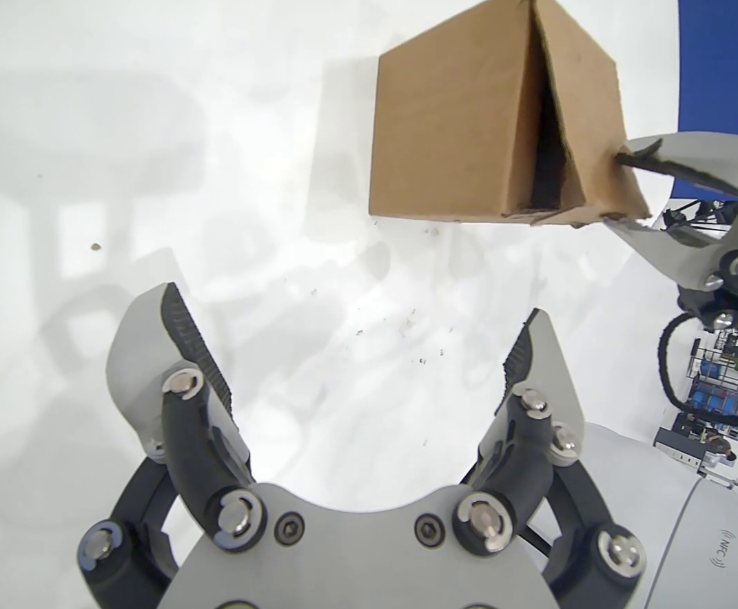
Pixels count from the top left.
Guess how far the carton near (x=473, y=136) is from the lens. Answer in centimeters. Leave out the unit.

12.2

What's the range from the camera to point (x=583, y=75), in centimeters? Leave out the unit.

12.0

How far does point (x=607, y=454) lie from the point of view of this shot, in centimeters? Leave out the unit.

40.4

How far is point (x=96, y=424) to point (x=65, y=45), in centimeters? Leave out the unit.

13.4

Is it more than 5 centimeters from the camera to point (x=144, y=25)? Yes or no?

Yes.

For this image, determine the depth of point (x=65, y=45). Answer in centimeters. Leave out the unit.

9.1

